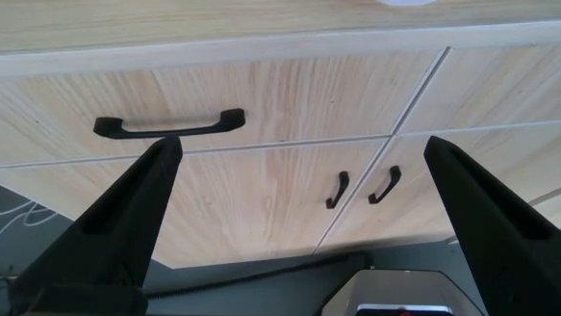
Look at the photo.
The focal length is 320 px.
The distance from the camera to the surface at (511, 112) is 334 millimeters.
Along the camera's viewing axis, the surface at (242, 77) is 241 millimeters out.
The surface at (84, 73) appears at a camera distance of 223 millimeters.
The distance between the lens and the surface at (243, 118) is 282 millimeters.
